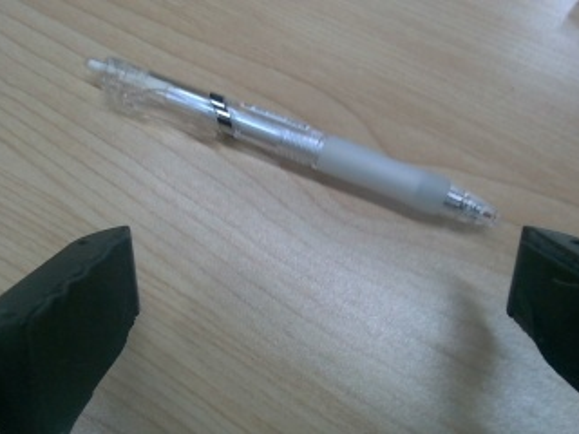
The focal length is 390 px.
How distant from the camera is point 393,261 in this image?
0.12 m

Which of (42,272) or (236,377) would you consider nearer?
(42,272)

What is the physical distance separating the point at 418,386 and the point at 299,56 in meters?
0.12

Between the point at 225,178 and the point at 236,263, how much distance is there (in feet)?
0.10

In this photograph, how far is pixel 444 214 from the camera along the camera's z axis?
0.380ft

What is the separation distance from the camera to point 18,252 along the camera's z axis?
0.12 meters

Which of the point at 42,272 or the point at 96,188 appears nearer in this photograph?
the point at 42,272

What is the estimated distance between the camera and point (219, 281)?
0.11 m

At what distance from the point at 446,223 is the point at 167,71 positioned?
0.12 m

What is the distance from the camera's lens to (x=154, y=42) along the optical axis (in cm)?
15.8

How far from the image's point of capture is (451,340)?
4.12 inches

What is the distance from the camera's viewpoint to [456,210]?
4.49 inches

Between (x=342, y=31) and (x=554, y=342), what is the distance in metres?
0.13

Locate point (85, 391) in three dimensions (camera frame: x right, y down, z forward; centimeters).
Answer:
(-3.6, 3.1, 6.9)

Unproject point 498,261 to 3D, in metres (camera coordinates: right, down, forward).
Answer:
(0.060, 0.013, 0.114)

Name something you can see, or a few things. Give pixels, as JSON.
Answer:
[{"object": "clear pen", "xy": [294, 140]}]

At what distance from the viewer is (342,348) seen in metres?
0.10

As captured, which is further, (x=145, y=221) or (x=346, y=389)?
(x=145, y=221)
